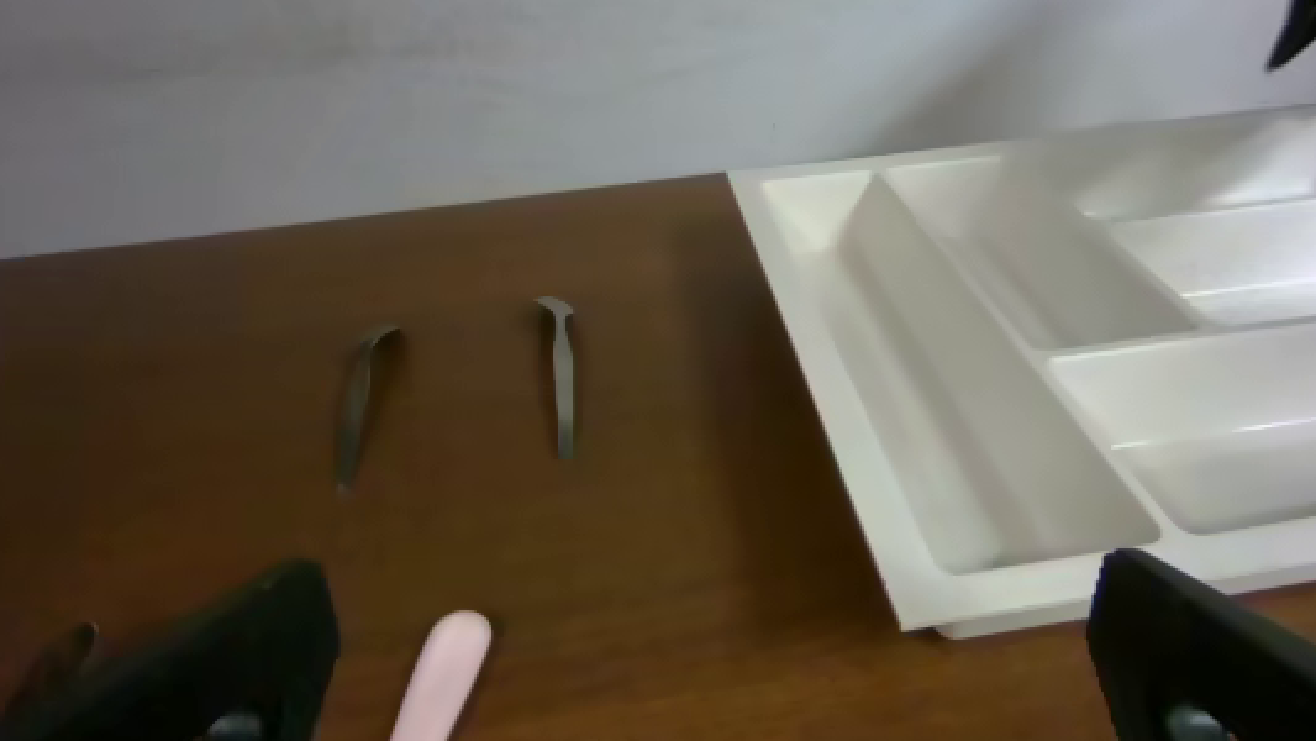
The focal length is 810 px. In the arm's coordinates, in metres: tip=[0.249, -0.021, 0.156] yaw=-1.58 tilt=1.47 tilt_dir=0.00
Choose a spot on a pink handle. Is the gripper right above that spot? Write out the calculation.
Pink handle: pixel (443, 682)
Going straight down, the gripper lands: below the image
Gap right in the image ≈ -0.102 m
Gap up in the image ≈ 0.096 m
Image right, in the arm's axes = (cos(yaw), sin(yaw)) = (cos(-1.58), sin(-1.58)) = (-0.009, -1.000)
Image up, in the arm's axes = (-sin(yaw), cos(yaw)) = (1.000, -0.009)
Move = gap right · image right + gap up · image up = -0.102 · (-0.009, -1.000) + 0.096 · (1.000, -0.009) = (0.097, 0.101) m
Goal = tip + move = (0.249, -0.021) + (0.097, 0.101) = (0.346, 0.080) m
Length of the move = √(0.097² + 0.101²) = 0.140 m
Lined up (within 0.02 m)? 0.140 ≥ 0.02, so no
